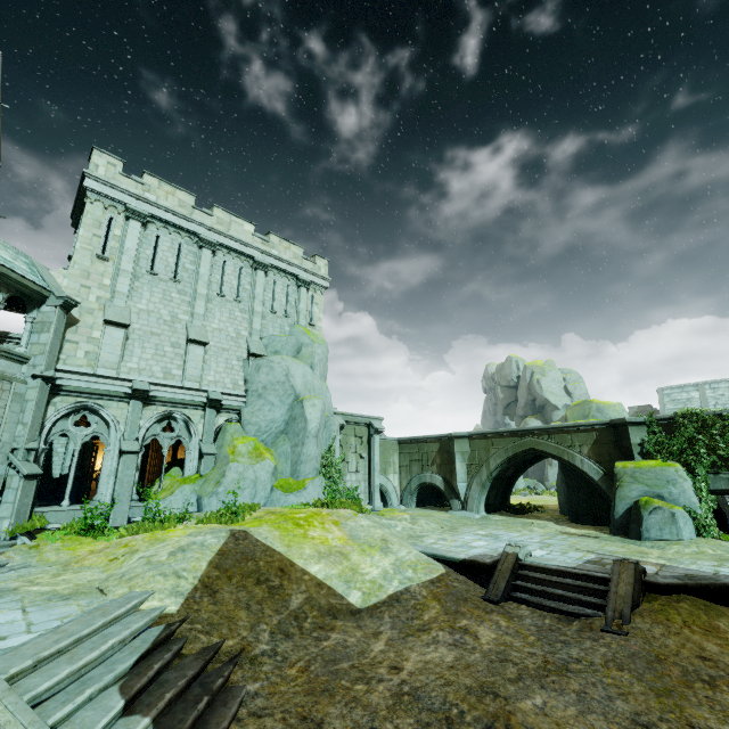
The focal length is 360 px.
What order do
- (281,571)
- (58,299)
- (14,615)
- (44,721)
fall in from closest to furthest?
(44,721) < (14,615) < (281,571) < (58,299)

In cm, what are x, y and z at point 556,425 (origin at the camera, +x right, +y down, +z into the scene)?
(1017, 323, 1931)

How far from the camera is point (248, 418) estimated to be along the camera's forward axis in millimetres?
18641

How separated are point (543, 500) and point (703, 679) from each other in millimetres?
27004

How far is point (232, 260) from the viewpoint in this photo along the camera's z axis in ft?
68.8

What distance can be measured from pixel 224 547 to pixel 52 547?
6.14 meters

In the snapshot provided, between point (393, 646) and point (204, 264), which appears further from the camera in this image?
point (204, 264)

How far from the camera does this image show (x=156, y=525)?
13.5 meters

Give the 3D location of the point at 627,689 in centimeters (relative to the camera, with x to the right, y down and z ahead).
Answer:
(453, 561, 629)

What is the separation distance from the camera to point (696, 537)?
1379cm

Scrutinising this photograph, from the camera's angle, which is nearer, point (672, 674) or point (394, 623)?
point (672, 674)

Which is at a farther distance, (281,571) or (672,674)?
(281,571)

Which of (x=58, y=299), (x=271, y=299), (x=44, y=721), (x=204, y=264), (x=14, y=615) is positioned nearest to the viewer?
(x=44, y=721)

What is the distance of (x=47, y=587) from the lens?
28.9 ft

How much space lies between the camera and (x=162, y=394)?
1642 cm

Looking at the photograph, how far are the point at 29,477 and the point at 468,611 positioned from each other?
14698 mm

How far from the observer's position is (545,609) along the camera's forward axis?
955cm

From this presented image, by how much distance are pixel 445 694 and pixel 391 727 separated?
1.15 metres

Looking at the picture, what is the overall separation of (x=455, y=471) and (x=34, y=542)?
2011 cm

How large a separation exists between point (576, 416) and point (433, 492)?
11326mm

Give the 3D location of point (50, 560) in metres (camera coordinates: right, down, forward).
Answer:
(-9.46, 5.93, 10.99)

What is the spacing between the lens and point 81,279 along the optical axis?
51.3 ft

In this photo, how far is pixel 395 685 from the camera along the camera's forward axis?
6484mm
